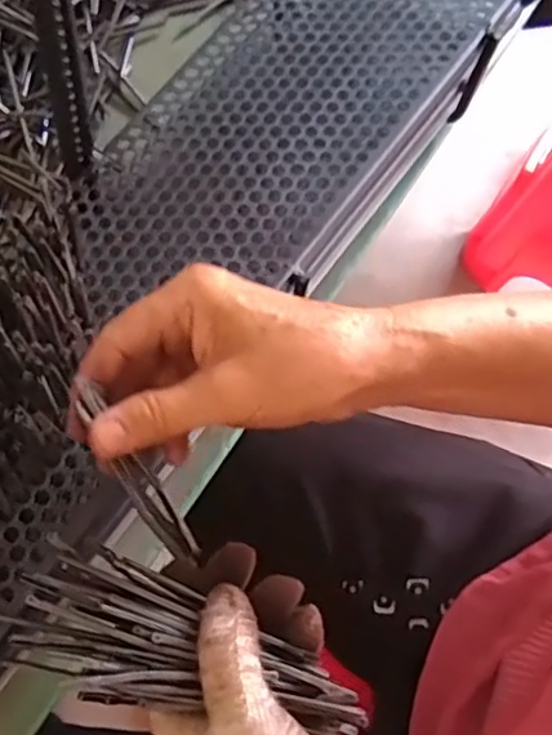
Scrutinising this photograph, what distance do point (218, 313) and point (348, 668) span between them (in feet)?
1.069

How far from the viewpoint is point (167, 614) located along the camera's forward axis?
0.316 metres

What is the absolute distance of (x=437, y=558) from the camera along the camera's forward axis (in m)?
0.461

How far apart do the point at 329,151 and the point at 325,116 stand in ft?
0.094

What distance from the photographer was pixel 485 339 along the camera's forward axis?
12.22 inches

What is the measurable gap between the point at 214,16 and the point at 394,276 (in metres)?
0.677

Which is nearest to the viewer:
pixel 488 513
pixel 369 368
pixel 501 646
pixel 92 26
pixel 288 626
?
pixel 369 368

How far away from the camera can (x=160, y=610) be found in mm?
316

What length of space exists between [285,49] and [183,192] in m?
0.128

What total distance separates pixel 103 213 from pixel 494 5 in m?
0.295

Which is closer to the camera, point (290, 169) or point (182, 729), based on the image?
point (182, 729)

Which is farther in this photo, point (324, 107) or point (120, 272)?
point (324, 107)

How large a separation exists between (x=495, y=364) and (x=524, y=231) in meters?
0.900

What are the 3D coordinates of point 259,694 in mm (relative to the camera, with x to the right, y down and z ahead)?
(-7, 134, 287)

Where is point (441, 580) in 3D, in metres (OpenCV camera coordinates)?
(0.100, 0.132, 0.454)

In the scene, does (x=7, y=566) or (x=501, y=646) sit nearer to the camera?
(x=7, y=566)

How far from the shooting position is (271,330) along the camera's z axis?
0.285 m

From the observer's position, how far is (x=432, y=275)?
1.270 m

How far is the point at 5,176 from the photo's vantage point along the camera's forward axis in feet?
1.663

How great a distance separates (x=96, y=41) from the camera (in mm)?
560

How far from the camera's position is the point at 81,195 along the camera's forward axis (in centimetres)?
42.7

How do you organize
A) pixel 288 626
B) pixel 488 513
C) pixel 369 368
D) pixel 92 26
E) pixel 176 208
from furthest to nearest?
pixel 92 26 > pixel 488 513 > pixel 176 208 > pixel 288 626 > pixel 369 368

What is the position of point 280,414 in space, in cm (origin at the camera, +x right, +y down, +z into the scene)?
(0.1, 1.9, 29.0)
